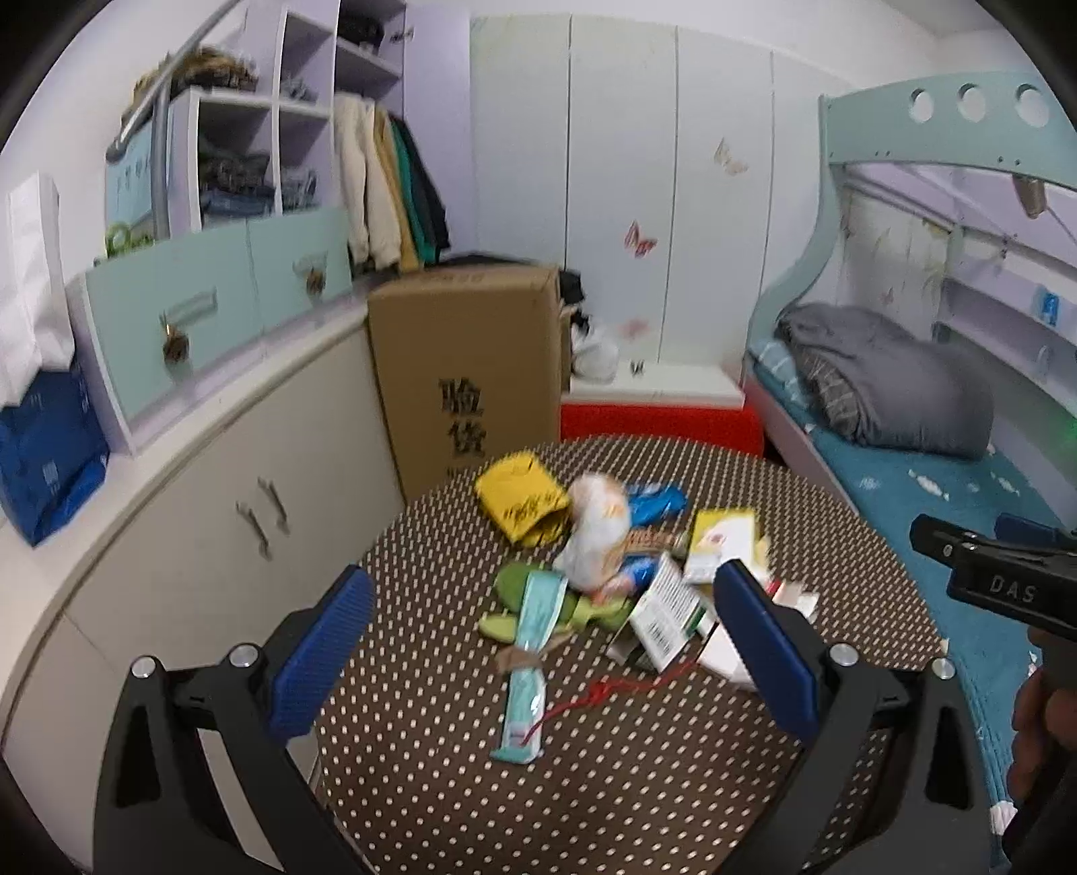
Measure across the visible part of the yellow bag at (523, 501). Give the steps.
Physical size: about 7.2 cm
Endpoints: (495, 528), (552, 476)
Size in pixels = sqrt((552 - 495)^2 + (528 - 476)^2) = 77 px
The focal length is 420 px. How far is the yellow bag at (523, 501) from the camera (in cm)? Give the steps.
Distance = focal length * physical size / size in pixels = 420 * 7.2 / 77 = 39.3 cm
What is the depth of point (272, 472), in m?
0.619
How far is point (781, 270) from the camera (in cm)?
135.8
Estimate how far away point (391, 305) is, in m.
0.870
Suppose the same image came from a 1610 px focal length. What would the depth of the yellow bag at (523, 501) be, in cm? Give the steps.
Distance = focal length * physical size / size in pixels = 1610 * 7.2 / 77 = 150.5 cm
